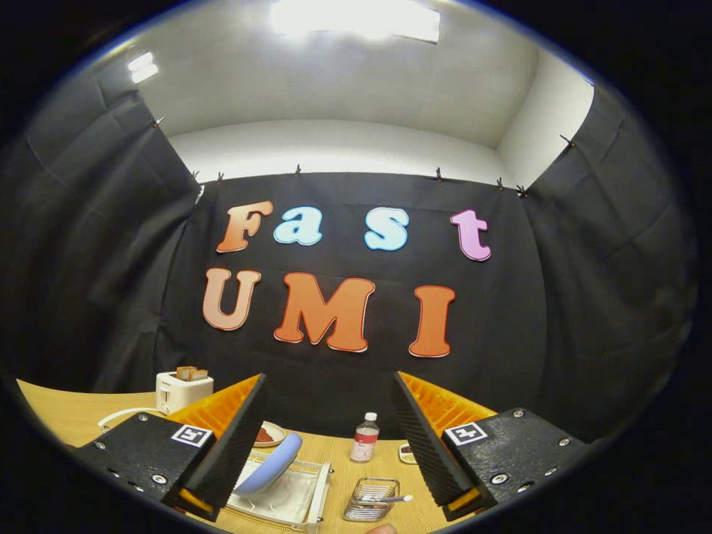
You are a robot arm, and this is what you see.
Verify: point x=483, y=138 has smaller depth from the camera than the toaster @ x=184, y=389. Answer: No.
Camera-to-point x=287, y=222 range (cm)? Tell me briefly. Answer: Depth: 102.8 cm.
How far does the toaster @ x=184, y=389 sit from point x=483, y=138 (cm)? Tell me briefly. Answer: About 310.7 cm, straight-line.
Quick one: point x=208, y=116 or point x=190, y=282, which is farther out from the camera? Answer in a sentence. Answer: The farther one is point x=208, y=116.
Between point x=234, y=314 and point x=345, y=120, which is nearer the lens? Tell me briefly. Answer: Point x=234, y=314, by the look of it.
